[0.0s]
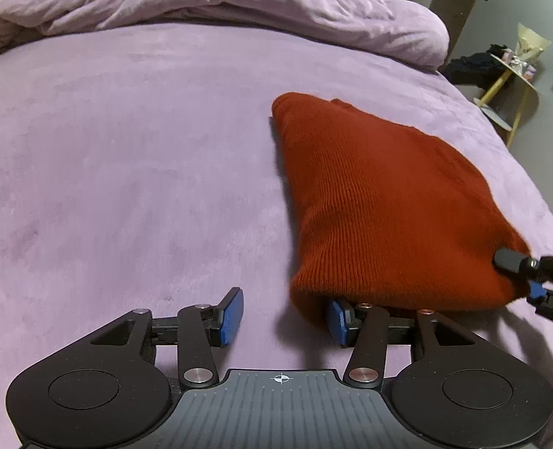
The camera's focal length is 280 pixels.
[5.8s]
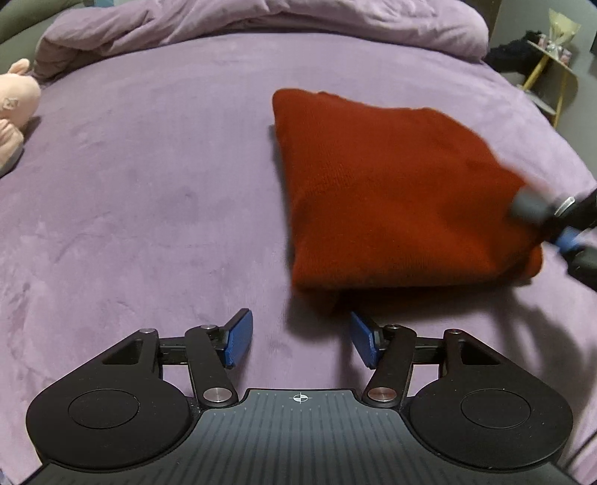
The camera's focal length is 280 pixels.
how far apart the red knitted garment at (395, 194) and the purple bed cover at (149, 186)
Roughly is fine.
about 9 in
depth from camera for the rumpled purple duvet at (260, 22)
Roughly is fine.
about 24 in
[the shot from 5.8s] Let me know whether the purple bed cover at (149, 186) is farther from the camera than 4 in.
yes
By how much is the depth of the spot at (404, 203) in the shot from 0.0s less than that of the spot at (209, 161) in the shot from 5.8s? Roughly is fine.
4 in
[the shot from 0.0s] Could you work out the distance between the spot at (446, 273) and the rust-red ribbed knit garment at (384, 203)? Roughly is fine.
about 2 in
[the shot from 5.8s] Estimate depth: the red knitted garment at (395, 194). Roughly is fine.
about 7 in
